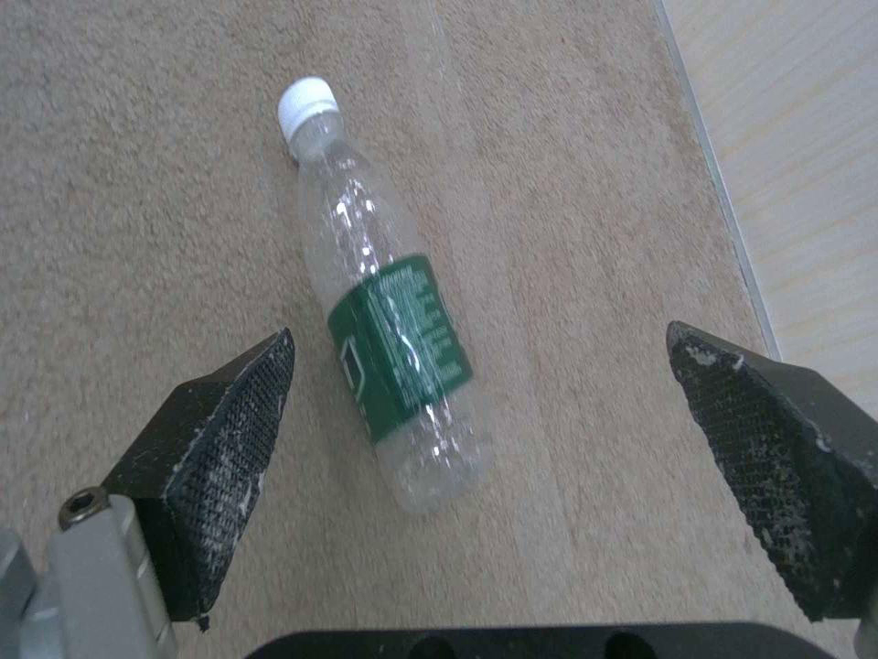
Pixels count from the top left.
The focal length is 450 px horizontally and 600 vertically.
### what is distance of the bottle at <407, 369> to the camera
20 cm

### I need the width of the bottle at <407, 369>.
5 cm

